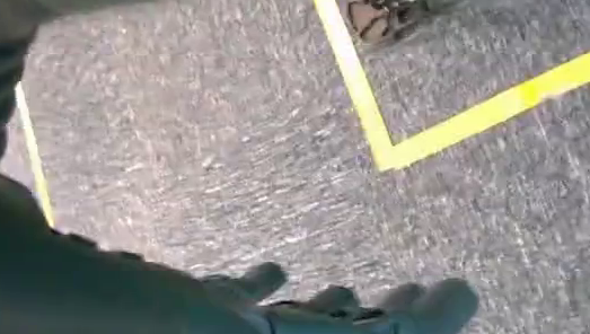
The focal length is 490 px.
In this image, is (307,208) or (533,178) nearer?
(533,178)

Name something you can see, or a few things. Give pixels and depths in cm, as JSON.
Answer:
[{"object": "grey floor", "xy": [580, 231], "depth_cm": 39.7}]

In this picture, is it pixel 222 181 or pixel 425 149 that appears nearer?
pixel 425 149

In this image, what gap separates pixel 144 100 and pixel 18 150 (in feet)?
1.50

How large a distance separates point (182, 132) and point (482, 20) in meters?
0.45

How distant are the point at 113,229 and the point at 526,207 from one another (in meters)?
0.67

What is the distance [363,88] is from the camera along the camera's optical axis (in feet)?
1.71

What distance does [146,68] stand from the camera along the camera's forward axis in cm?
76.4

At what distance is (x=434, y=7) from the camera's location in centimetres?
46.6

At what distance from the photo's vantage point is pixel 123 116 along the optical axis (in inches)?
31.88

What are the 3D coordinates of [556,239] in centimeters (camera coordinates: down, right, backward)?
(6.3, 22.7, -40.9)

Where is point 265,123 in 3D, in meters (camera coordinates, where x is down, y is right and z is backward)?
(-0.054, -0.036, -0.615)

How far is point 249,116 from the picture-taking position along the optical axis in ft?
2.07

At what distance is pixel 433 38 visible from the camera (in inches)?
18.50

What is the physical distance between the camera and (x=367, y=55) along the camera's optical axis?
1.697ft

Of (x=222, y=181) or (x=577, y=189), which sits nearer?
(x=577, y=189)

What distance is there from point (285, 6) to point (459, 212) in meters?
0.31

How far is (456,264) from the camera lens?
1.536ft
